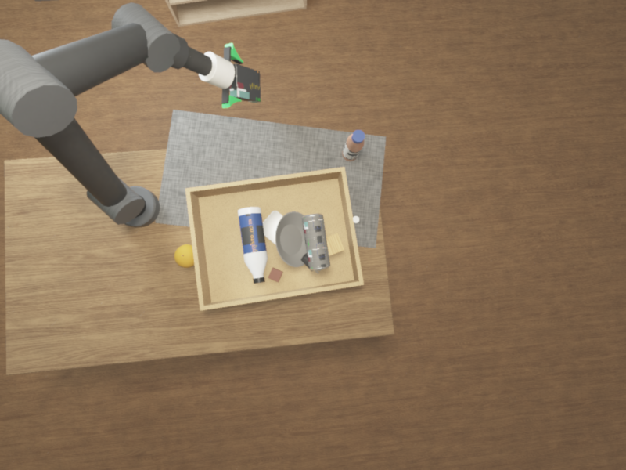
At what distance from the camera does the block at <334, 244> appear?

854 mm.

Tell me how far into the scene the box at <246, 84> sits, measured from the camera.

838 mm.

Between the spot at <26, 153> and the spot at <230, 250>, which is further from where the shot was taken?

The spot at <26, 153>.

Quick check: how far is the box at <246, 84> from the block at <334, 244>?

461 mm.

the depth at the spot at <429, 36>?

1667 mm.

